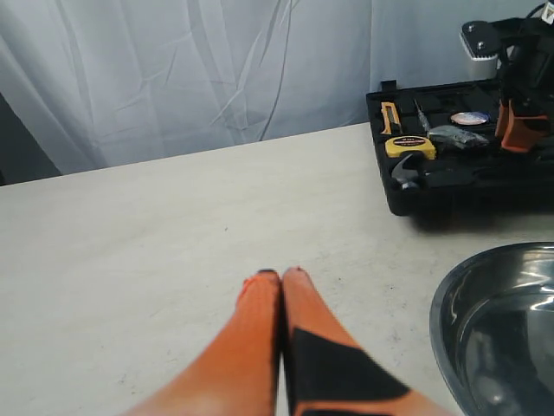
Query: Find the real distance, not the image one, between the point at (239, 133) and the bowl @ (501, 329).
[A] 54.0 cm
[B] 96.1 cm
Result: A
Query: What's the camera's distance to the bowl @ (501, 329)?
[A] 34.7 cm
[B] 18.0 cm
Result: A
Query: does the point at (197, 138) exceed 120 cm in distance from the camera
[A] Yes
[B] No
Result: B
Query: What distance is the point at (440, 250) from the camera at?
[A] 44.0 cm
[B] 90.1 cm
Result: A
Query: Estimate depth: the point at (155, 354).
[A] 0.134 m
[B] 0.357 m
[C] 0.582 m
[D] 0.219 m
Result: B
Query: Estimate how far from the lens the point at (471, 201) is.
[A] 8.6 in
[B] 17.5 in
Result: B
